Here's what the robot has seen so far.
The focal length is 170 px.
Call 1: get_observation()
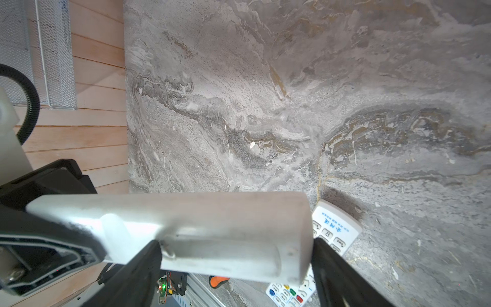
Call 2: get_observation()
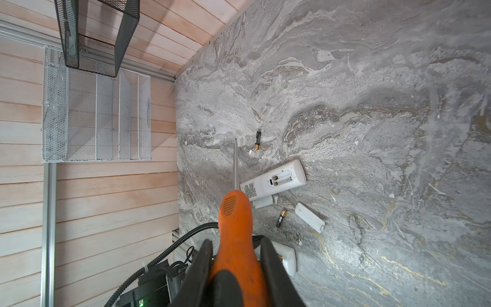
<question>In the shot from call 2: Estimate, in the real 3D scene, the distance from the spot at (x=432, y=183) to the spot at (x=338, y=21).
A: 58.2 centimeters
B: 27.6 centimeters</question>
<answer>B</answer>
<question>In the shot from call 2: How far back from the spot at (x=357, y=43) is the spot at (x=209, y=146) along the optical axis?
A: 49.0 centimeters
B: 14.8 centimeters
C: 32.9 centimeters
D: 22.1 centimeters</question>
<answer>C</answer>
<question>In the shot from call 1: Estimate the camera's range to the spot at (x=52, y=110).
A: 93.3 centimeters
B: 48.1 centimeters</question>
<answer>B</answer>
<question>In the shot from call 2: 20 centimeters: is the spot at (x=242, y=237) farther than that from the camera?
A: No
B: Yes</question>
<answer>A</answer>
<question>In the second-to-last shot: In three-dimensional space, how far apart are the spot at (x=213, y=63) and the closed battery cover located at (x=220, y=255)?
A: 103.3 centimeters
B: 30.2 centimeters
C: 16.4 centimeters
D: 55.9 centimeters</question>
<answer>B</answer>
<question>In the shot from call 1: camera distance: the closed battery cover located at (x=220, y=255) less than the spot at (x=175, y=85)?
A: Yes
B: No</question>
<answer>A</answer>
